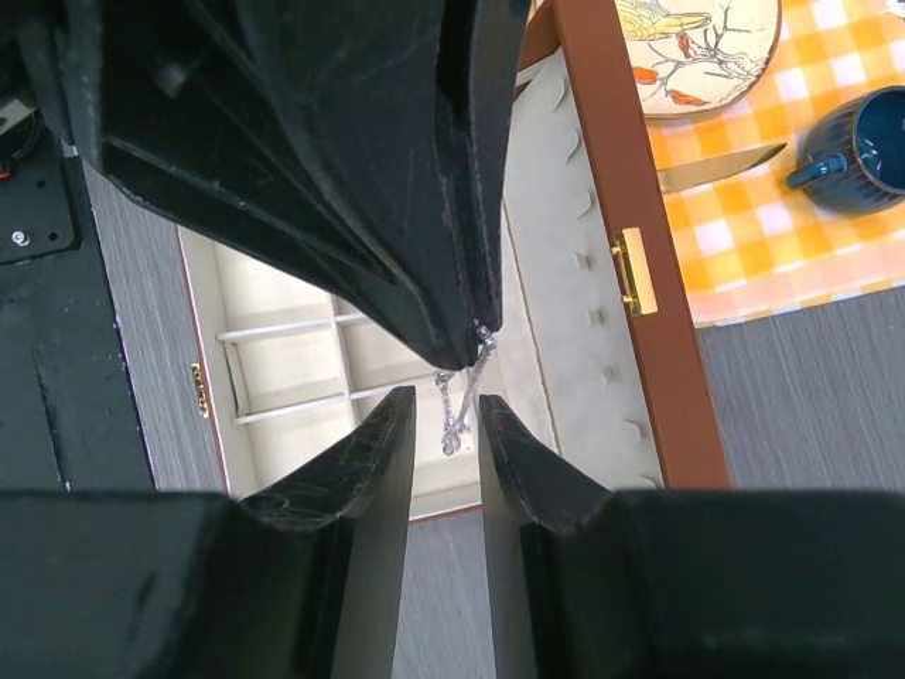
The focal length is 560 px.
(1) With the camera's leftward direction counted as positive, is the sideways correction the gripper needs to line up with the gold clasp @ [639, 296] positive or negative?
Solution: negative
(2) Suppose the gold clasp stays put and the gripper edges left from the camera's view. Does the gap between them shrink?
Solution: no
